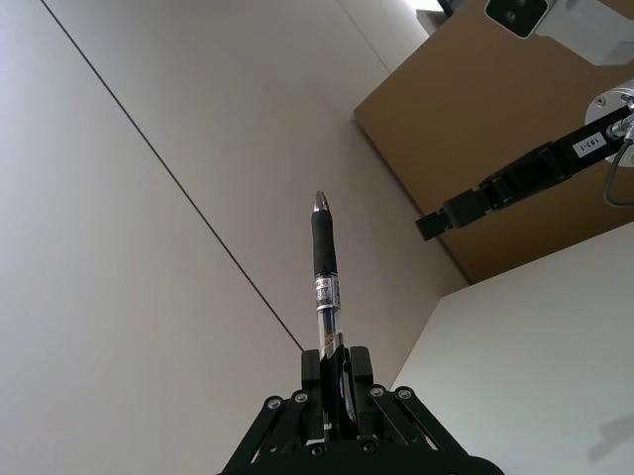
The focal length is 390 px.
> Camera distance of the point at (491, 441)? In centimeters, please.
45.1 centimetres
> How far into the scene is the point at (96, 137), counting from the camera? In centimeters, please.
56.2 centimetres
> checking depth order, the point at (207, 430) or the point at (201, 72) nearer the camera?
the point at (207, 430)
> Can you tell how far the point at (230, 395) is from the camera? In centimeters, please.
53.0 centimetres
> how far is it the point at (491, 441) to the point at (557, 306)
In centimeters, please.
29.1 centimetres
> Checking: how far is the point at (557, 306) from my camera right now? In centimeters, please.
63.5 centimetres
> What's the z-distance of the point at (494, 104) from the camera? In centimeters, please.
80.7 centimetres
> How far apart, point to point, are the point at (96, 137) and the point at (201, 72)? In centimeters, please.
25.5 centimetres
